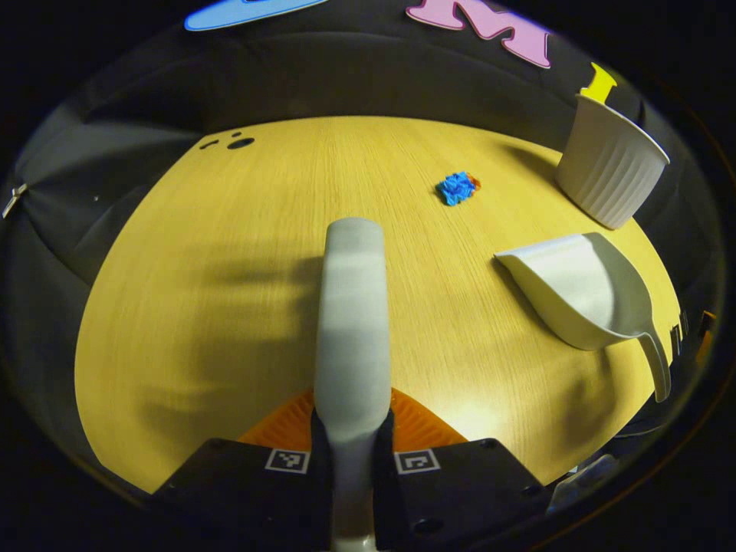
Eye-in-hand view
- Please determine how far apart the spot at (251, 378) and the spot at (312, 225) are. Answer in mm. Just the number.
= 169
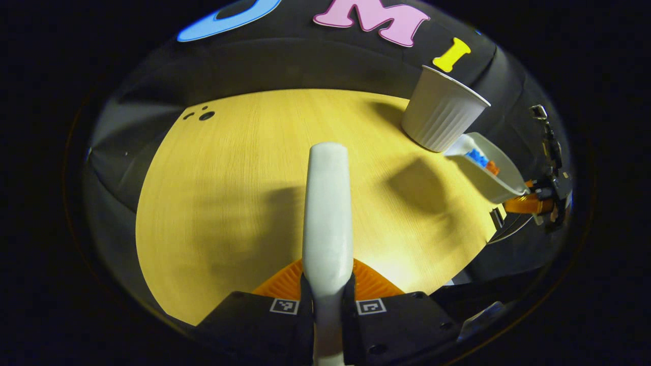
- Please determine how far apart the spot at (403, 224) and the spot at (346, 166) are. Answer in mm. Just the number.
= 171
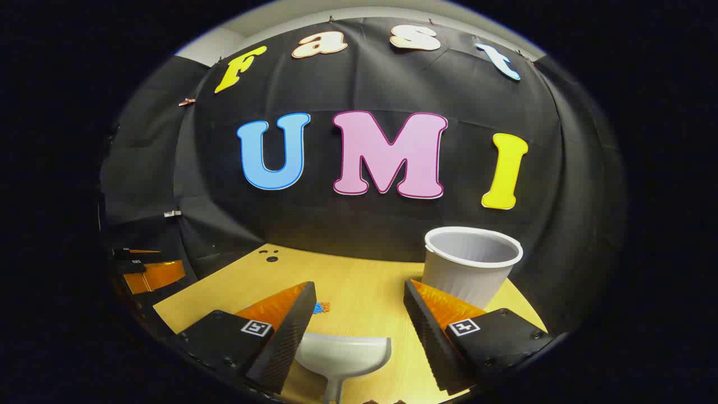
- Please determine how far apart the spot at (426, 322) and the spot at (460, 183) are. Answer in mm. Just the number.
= 539
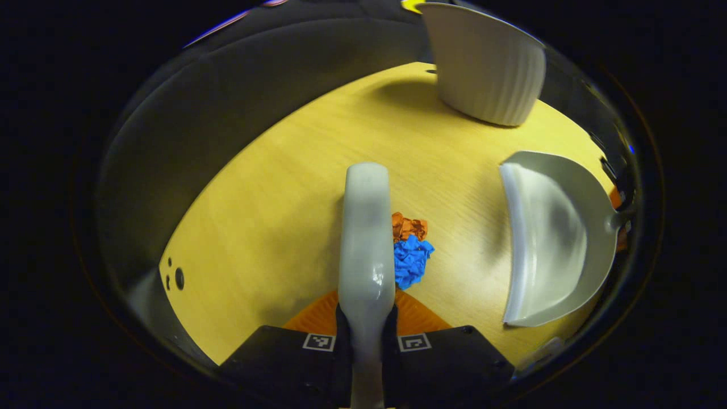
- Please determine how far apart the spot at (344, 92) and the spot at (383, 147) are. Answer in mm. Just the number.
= 215
